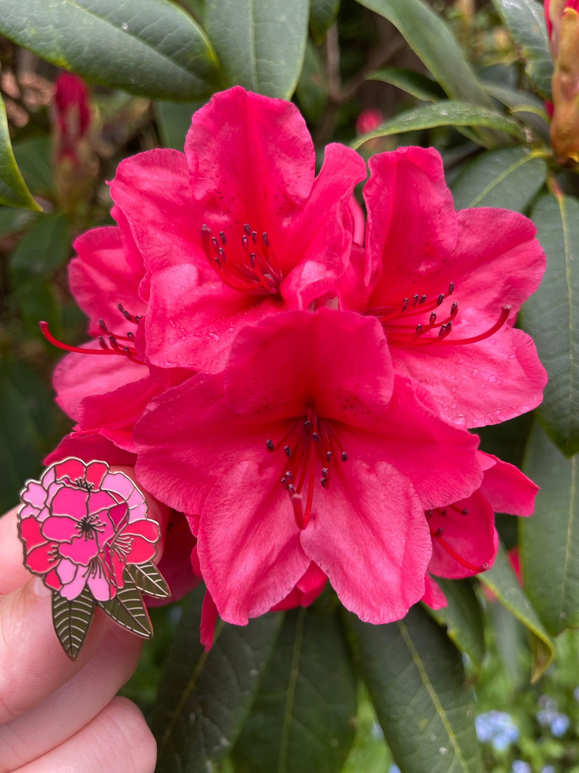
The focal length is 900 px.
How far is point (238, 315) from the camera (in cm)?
22.5
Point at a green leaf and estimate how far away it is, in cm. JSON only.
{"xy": [443, 119], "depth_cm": 25.5}
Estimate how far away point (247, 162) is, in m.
0.224
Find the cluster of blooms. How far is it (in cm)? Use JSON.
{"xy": [302, 362], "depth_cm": 20.7}
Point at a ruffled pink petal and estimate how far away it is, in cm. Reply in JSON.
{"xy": [310, 367], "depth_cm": 20.9}
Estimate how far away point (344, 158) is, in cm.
21.1
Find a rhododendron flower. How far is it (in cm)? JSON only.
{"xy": [306, 466], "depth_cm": 22.4}
